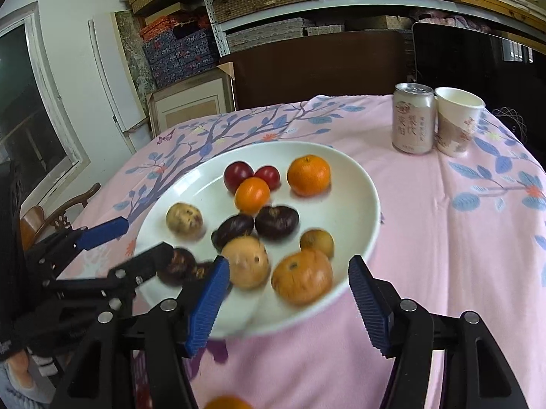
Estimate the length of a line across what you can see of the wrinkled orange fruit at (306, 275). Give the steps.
Actual span ≈ 4.3 cm
Endpoints: (277, 294), (329, 260)
Span in pixels = √((329 − 277)² + (294 − 260)²) = 62 px
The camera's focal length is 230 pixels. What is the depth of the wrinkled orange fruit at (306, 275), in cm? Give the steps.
Distance from the camera = focal length × actual span ÷ span in pixels = 230 × 4.3 ÷ 62 = 16.0 cm
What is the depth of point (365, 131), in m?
0.35
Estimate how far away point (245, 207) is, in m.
0.24
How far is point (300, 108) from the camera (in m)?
0.47
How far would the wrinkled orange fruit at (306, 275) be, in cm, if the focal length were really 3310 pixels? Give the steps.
Distance from the camera = focal length × actual span ÷ span in pixels = 3310 × 4.3 ÷ 62 = 229.6 cm
